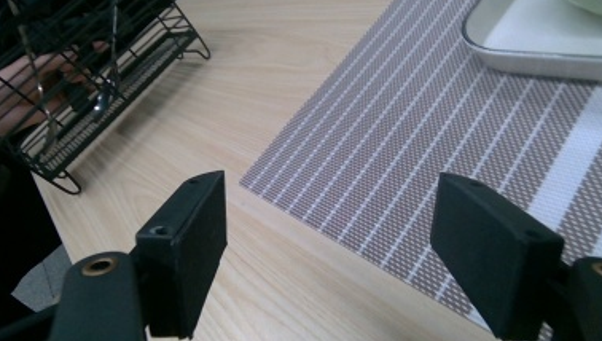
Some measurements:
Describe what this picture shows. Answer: Two dark gripper fingers reach over a light wood-look table with a striped woven mat, a black wire rack at the upper left and part of a pale tray at the upper right.
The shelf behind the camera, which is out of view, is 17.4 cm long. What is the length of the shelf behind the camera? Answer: 17.4 cm
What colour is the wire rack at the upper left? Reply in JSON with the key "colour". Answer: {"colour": "black"}
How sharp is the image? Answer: It is a little soft and grainy, but the main objects are still clear.
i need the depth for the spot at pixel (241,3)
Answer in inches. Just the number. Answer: 17.7
